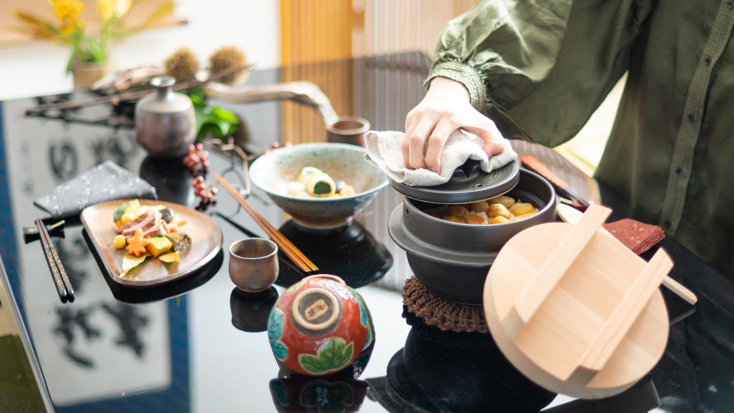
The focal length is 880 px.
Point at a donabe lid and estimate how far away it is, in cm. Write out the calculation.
Location: (465, 185)
Opposite edges: (395, 189), (518, 176)
Apparent size = √((518 - 395)² + (189 - 176)²) = 124 px
Physical size ≈ 14.0 cm
Depth = focal length × physical size / apparent size = 880 × 14.0 / 124 = 99.4 cm
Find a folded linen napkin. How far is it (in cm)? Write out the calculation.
Location: (450, 157)
Opposite edges: (364, 157), (516, 157)
Apparent size = 516 - 364 = 152 px
Physical size ≈ 17.7 cm
Depth = focal length × physical size / apparent size = 880 × 17.7 / 152 = 102.5 cm
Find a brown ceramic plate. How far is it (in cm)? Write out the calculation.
Location: (151, 265)
Opposite edges: (89, 237), (218, 249)
Apparent size = √((218 - 89)² + (249 - 237)²) = 130 px
Physical size ≈ 17.3 cm
Depth = focal length × physical size / apparent size = 880 × 17.3 / 130 = 117.1 cm
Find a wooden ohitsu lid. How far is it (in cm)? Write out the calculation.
Location: (577, 308)
Opposite edges: (500, 252), (655, 362)
Apparent size = √((655 - 500)² + (362 - 252)²) = 190 px
Physical size ≈ 18.6 cm
Depth = focal length × physical size / apparent size = 880 × 18.6 / 190 = 86.1 cm
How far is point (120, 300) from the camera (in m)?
1.078
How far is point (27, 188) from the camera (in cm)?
137.3
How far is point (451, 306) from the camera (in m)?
1.016
